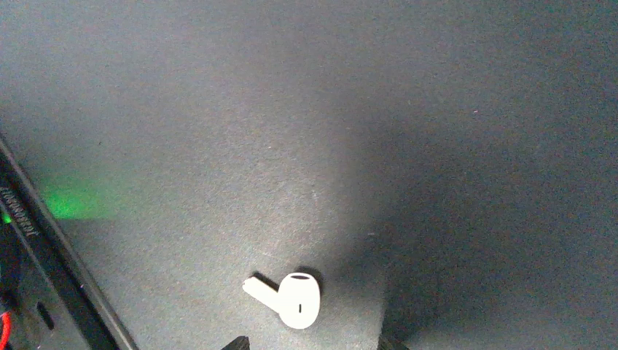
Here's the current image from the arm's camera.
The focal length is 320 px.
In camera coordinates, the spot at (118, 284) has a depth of fifteen centimetres.
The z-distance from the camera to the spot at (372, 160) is eleven centimetres.
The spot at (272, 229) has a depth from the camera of twelve centimetres.
